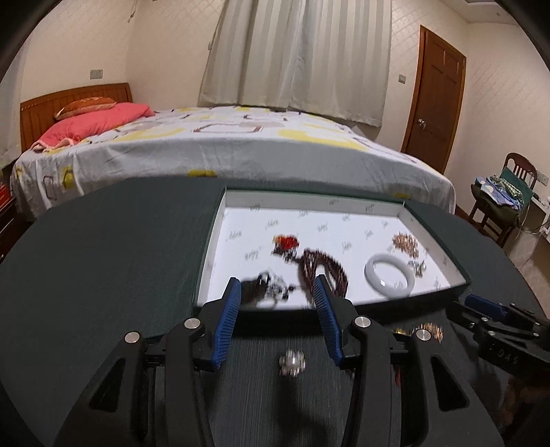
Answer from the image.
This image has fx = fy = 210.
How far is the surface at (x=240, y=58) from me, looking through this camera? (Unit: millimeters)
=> 1324 millimeters.
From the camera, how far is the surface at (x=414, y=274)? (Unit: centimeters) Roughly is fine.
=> 24 centimeters.
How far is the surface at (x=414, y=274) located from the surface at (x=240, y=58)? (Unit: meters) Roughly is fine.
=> 1.93 meters.
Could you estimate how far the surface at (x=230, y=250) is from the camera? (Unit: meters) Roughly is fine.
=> 0.25 meters.
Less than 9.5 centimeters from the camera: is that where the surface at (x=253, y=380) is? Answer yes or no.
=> No.
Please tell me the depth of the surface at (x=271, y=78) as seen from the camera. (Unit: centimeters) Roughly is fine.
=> 143 centimeters.
